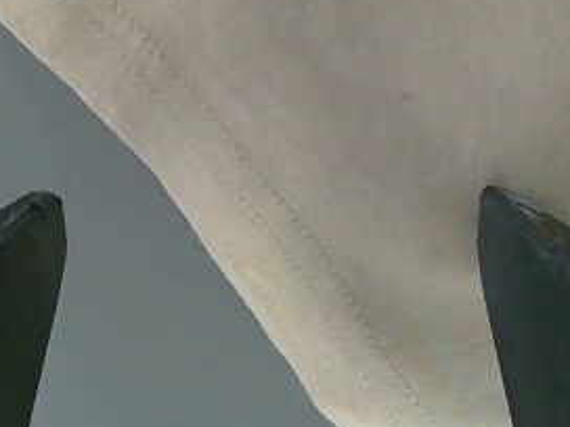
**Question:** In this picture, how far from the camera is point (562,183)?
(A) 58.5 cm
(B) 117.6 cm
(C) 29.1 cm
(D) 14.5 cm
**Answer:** (D)

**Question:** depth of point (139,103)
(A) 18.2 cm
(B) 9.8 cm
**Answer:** (A)

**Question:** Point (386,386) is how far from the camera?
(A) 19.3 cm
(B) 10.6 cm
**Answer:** (A)

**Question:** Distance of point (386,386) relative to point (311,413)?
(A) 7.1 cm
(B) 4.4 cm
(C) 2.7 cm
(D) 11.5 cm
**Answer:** (C)

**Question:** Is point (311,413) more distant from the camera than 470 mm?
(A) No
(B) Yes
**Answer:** (A)

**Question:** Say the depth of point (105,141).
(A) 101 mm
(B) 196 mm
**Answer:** (B)

